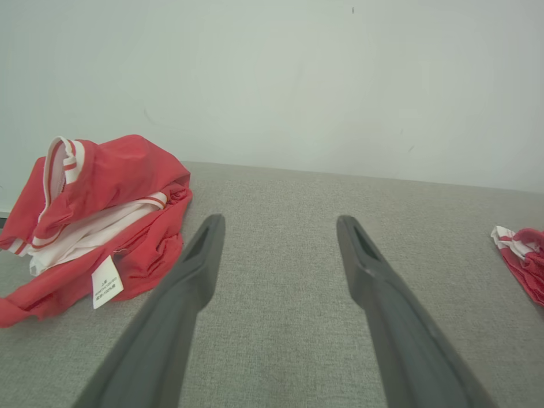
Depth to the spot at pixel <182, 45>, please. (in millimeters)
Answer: ~543mm
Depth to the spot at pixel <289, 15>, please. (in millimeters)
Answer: ~512mm
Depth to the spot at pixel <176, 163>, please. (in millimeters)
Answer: ~351mm
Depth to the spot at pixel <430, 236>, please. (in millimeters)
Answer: ~319mm
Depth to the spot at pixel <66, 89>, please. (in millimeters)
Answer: ~592mm
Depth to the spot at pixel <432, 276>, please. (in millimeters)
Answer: ~266mm
